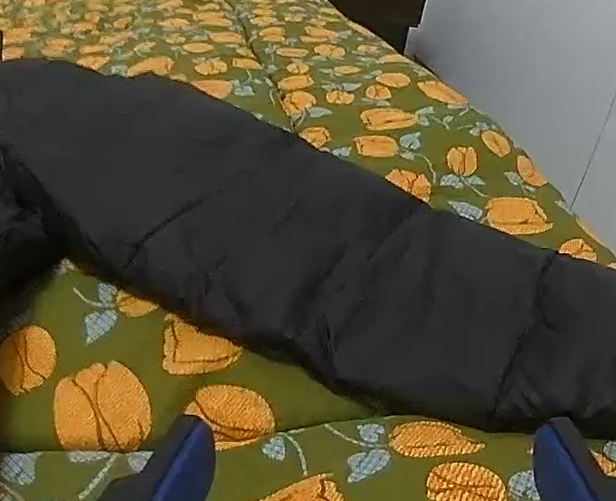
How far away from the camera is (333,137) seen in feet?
1.509

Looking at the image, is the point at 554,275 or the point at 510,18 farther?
the point at 510,18

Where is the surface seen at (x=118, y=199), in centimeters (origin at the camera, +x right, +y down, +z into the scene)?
(-11.5, -3.1, 31.8)

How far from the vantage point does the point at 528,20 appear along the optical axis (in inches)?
55.00

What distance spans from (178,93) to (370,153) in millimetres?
166

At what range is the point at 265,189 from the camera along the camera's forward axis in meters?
0.349

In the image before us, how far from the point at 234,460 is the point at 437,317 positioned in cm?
12.7

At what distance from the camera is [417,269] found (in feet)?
1.028

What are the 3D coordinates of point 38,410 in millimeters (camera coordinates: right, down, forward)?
(-130, 74, 232)

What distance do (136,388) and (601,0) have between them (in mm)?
1337

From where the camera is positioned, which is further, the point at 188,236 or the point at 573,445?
the point at 188,236

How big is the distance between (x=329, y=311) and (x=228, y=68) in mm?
387

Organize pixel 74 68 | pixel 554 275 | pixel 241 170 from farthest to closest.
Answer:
pixel 74 68, pixel 241 170, pixel 554 275

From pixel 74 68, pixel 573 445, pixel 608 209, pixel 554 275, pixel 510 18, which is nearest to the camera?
pixel 573 445

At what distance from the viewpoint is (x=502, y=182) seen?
1.408ft

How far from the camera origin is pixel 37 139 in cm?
36.8

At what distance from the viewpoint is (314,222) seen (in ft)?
1.089

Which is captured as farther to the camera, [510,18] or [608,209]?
[510,18]

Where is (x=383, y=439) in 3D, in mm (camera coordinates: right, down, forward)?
(32, 84, 231)

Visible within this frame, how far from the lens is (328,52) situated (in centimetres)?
64.9

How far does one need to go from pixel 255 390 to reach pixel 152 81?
30.7cm

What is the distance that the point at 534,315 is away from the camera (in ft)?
0.897

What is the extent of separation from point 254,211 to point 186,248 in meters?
0.052
